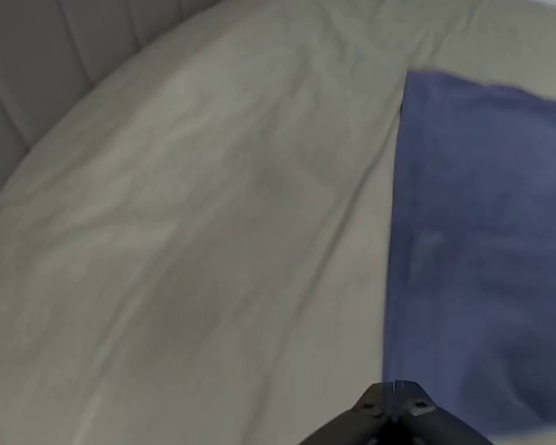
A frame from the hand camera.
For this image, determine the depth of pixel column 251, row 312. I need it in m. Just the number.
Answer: 0.211
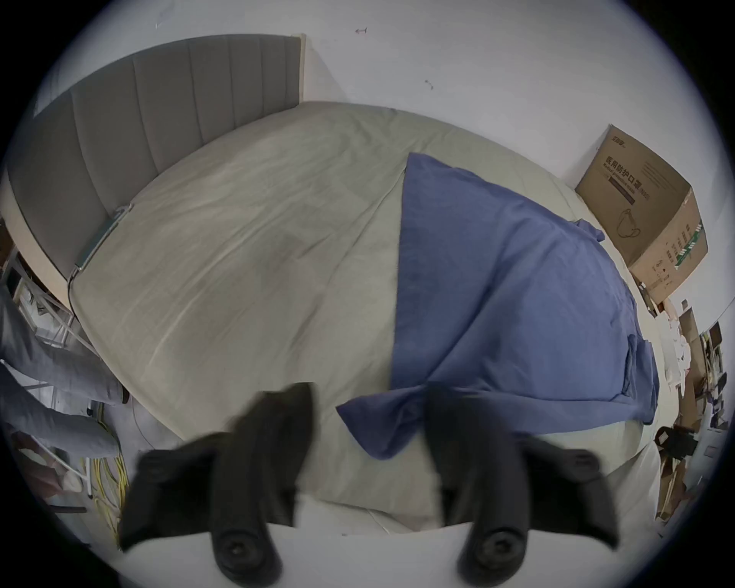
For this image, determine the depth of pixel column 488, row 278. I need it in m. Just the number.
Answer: 0.215
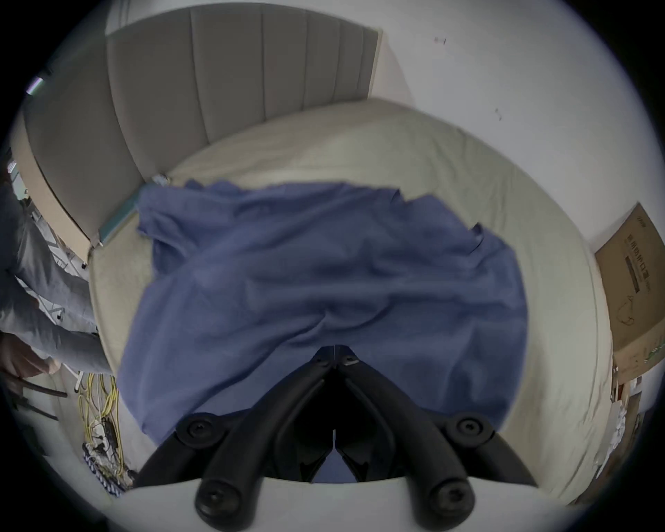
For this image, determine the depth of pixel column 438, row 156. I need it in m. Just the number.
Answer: 0.347
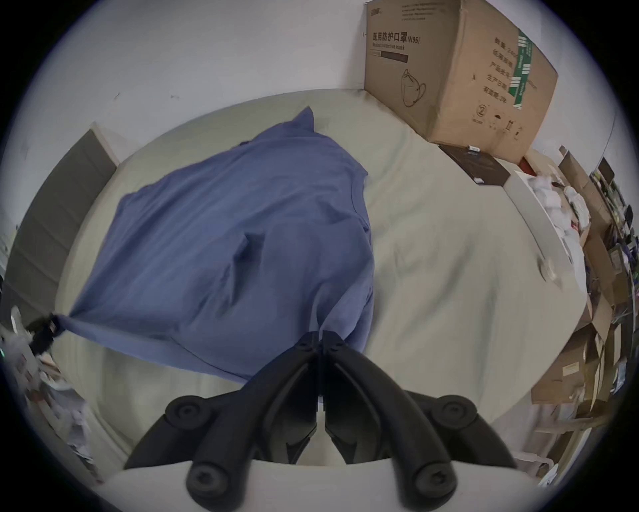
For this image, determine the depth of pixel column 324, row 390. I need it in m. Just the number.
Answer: 0.084
